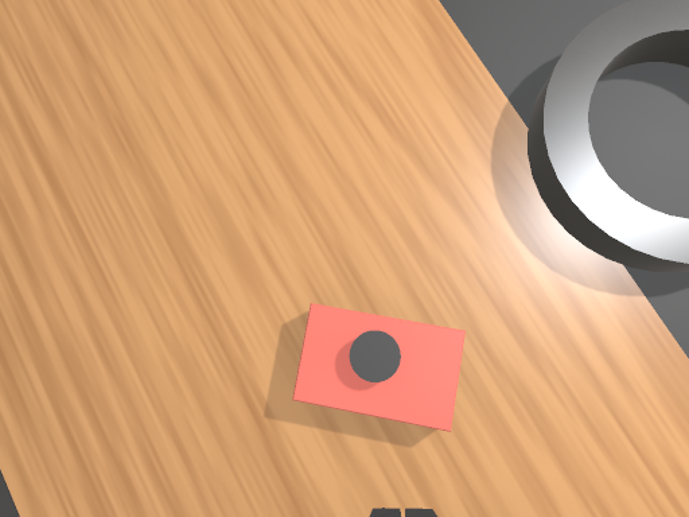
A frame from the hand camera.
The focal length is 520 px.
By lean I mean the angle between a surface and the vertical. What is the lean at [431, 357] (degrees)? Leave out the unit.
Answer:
90
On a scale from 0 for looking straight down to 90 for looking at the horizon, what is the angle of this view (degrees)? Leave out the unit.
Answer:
10
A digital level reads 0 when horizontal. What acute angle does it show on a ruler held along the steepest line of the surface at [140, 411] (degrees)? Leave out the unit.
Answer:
0
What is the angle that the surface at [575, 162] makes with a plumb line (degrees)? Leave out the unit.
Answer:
90
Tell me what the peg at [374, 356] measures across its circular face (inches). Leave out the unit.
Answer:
0.7
